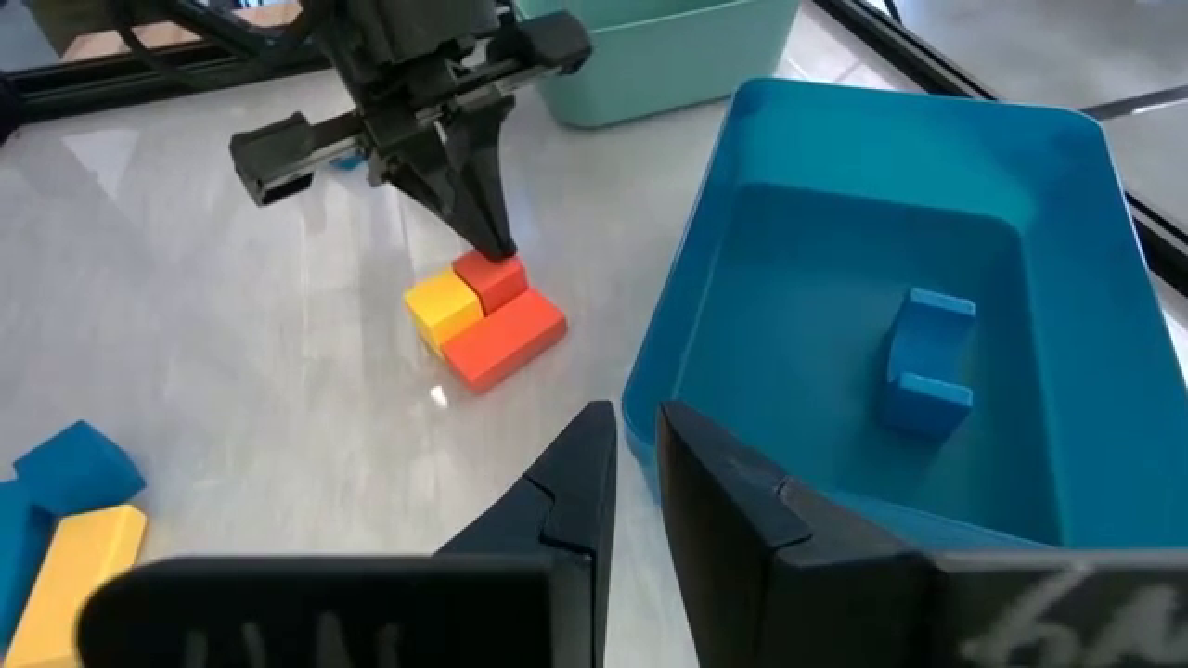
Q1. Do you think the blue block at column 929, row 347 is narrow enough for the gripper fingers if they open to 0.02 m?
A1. No.

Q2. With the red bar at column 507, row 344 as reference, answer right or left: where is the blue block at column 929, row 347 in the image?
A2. right

